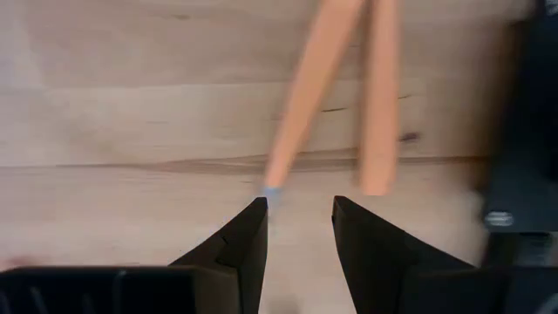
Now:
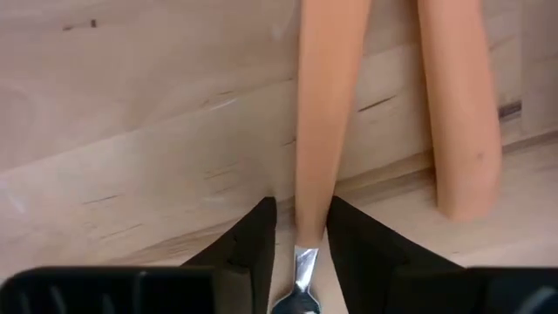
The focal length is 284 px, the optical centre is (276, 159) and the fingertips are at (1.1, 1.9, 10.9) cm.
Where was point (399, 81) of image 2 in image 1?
[353, 100]
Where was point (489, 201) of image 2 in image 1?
[384, 186]
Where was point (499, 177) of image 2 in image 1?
[394, 175]
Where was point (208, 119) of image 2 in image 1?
[234, 91]
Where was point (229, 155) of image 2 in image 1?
[238, 116]
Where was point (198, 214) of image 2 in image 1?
[208, 148]
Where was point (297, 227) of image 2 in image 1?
[267, 170]
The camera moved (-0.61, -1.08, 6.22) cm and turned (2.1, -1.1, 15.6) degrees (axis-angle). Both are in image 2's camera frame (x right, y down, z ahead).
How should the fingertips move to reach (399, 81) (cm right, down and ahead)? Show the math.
Same point in image 1: (353, 100)
Lens distortion: small
Without the rotation = (353, 100) rotated by (-2.1, 1.1, -15.6) degrees = (341, 91)
Shift in x = 341 - 399 = -58 px
Pixels from centre = 341 - 276 = 65 px
Depth = (focal length * move right - pixels from centre * move ahead) / shift = (284 * (-0.61) - 65 * 6.22) / (-58) = (-173.24 - 404.3) / (-58) = -577.54 / (-58) = 10.0 cm
Right of the camera = (x - centre x) * depth / focal length = (399 - 276) * 10.0 / 284 = 4.3 cm
Down from the camera = (y - centre y) * depth / focal length = (81 - 159) * 10.0 / 284 = -2.7 cm
Offset = (right, down, depth) - fingertips = (4.3, -2.7, 10.0) - (1.1, 1.9, 10.9) = (3.2, -4.6, -0.9) cm
If I closed now, would that point be between the fingertips? no
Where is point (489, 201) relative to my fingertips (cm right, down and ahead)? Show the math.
Same point in image 1: (384, 186)
Lens distortion: small
Without the rotation = (384, 186) rotated by (-2.1, 1.1, -15.6) degrees = (395, 166)
Shift in x = 395 - 489 = -94 px
Pixels from centre = 395 - 276 = 119 px
Depth = (focal length * move right - pixels from centre * move ahead) / shift = (284 * (-0.61) - 119 * 6.22) / (-94) = (-173.24 - 740.18) / (-94) = -913.42 / (-94) = 9.7 cm
Right of the camera = (x - centre x) * depth / focal length = (489 - 276) * 9.7 / 284 = 7.3 cm
Down from the camera = (y - centre y) * depth / focal length = (201 - 159) * 9.7 / 284 = 1.4 cm
Offset = (right, down, depth) - fingertips = (7.3, 1.4, 9.7) - (1.1, 1.9, 10.9) = (6.2, -0.5, -1.2) cm
If I closed now, would that point be between the fingertips? no
